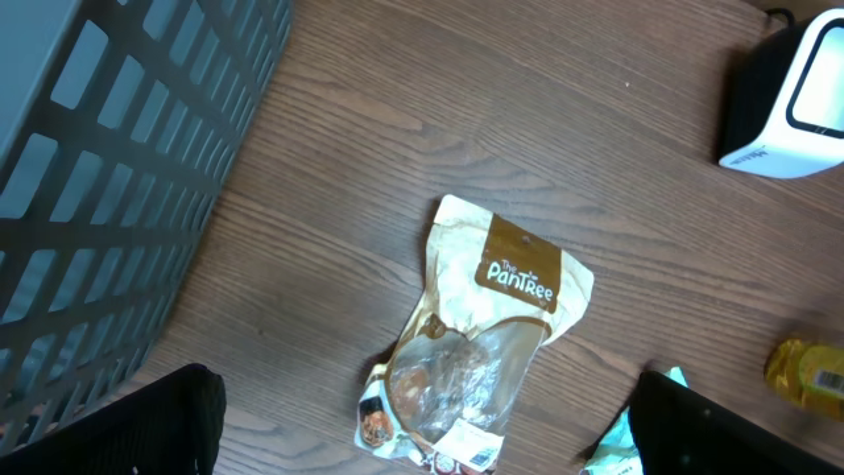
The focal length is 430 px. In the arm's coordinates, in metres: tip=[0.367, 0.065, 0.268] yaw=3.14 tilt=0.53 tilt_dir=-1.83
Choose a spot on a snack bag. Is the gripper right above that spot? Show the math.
Snack bag: pixel (508, 288)
Where the gripper would land: (373, 295)
Gap right in the picture ≈ 0.102 m
Gap up in the picture ≈ 0.009 m
Picture right, in the arm's axes = (cos(yaw), sin(yaw)) = (cos(3.14), sin(3.14)) = (-1.000, 0.002)
Picture up, in the arm's axes = (-sin(yaw), cos(yaw)) = (-0.002, -1.000)
Move = gap right × picture right + gap up × picture up = 0.102 × (-1.000, 0.002) + 0.009 × (-0.002, -1.000) = (-0.102, -0.009) m
Target = tip + move = (0.367, 0.065) + (-0.102, -0.009) = (0.265, 0.056) m
Distance to move = √((-0.102)² + (-0.009)²) = 0.102 m
Lined up (within 0.02 m)? 0.102 ≥ 0.02, so no
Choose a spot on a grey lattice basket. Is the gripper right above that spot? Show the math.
Grey lattice basket: pixel (136, 74)
Where the gripper would land: (373, 295)
Gap right in the picture ≈ -0.099 m
Gap up in the picture ≈ 0.099 m
Picture right, in the arm's axes = (cos(yaw), sin(yaw)) = (cos(3.14), sin(3.14)) = (-1.000, 0.002)
Picture up, in the arm's axes = (-sin(yaw), cos(yaw)) = (-0.002, -1.000)
Move = gap right × picture right + gap up × picture up = -0.099 × (-1.000, 0.002) + 0.099 × (-0.002, -1.000) = (0.099, -0.099) m
Target = tip + move = (0.367, 0.065) + (0.099, -0.099) = (0.466, -0.034) m
Distance to move = √(0.099² + (-0.099)²) = 0.140 m
Lined up (within 0.02 m)? 0.140 ≥ 0.02, so no
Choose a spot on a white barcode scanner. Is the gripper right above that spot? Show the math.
White barcode scanner: pixel (783, 127)
Where the gripper would land: (373, 295)
Gap right in the picture ≈ 0.335 m
Gap up in the picture ≈ 0.144 m
Picture right, in the arm's axes = (cos(yaw), sin(yaw)) = (cos(3.14), sin(3.14)) = (-1.000, 0.002)
Picture up, in the arm's axes = (-sin(yaw), cos(yaw)) = (-0.002, -1.000)
Move = gap right × picture right + gap up × picture up = 0.335 × (-1.000, 0.002) + 0.144 × (-0.002, -1.000) = (-0.335, -0.143) m
Target = tip + move = (0.367, 0.065) + (-0.335, -0.143) = (0.032, -0.078) m
Distance to move = √((-0.335)² + (-0.143)²) = 0.364 m
Lined up (within 0.02 m)? 0.364 ≥ 0.02, so no
